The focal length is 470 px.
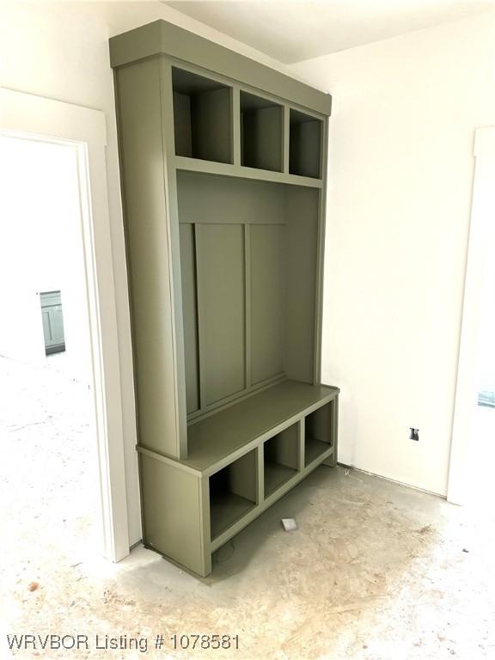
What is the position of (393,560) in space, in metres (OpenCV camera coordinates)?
(0.77, 1.22, 2.49)

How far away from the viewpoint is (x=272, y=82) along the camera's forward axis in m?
2.58

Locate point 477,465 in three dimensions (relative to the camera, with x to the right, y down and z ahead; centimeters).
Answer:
(170, 100, 349)

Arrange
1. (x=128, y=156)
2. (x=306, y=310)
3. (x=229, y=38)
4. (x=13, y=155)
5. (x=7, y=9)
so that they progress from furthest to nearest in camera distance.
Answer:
(x=13, y=155) → (x=306, y=310) → (x=229, y=38) → (x=128, y=156) → (x=7, y=9)

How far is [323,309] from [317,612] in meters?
1.91

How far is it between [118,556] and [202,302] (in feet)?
4.72

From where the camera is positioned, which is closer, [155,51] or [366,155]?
[155,51]

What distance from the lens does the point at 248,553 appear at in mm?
2566

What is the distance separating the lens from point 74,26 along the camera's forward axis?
201cm

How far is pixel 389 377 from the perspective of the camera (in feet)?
10.4

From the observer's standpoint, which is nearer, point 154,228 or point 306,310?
point 154,228

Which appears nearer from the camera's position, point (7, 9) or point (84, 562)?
point (7, 9)

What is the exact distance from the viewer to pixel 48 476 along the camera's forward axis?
3342mm

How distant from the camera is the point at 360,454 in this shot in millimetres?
3402

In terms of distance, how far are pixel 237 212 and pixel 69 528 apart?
83.9 inches

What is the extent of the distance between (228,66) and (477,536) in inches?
112

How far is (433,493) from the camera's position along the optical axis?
3.10 m

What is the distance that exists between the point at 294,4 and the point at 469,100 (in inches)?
43.2

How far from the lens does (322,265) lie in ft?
10.8

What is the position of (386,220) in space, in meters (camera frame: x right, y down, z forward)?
(0.89, -0.70, 3.03)

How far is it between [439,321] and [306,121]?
1.58 m

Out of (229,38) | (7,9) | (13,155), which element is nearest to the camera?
(7,9)

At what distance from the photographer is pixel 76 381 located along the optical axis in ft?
17.6
